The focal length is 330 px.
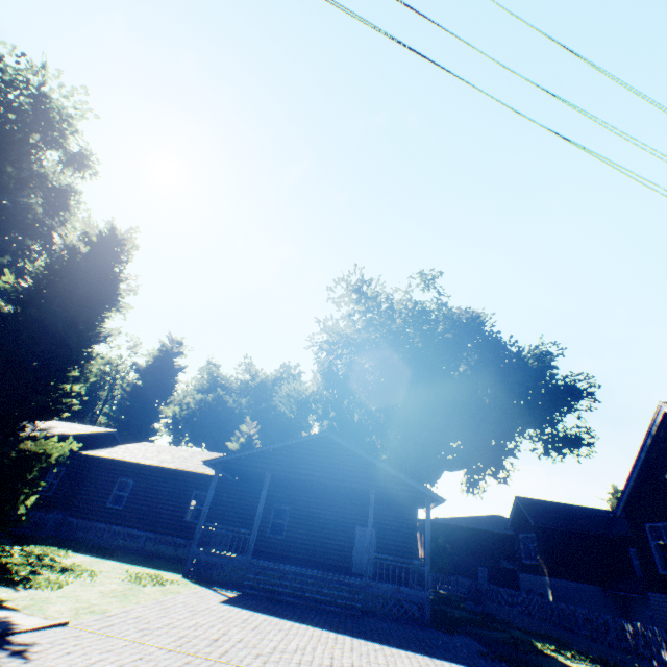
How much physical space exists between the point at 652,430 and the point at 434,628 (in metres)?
14.2

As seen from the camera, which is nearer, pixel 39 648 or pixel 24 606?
pixel 39 648

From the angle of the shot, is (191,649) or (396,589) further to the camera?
(396,589)

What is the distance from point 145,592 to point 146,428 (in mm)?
38702

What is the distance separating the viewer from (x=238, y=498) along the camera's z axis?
65.6ft

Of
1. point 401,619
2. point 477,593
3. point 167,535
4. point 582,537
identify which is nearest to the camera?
point 401,619

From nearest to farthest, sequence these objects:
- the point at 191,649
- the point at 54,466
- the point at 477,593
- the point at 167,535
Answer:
1. the point at 191,649
2. the point at 54,466
3. the point at 167,535
4. the point at 477,593

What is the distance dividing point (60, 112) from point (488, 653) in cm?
5453

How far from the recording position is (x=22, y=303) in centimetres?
1243

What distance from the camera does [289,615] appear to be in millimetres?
10562

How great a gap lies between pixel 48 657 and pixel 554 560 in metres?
31.6

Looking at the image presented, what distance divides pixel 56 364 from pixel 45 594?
758 cm

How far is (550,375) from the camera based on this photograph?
34969 millimetres

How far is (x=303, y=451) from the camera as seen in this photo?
16.4 meters

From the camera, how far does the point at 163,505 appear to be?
1995 centimetres

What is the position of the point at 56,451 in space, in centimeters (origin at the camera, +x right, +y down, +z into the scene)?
(-1053, 450, 1269)

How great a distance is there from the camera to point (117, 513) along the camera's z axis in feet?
65.2

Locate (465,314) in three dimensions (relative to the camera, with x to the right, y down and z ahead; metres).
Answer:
(14.01, -2.05, 35.44)

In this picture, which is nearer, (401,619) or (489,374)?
(401,619)

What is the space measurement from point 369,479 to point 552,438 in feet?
84.3

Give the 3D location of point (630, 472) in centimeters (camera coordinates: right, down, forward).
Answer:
(1563, 733, 1758)

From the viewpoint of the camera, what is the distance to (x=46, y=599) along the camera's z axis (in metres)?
7.81

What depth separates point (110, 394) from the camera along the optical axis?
49.3 m
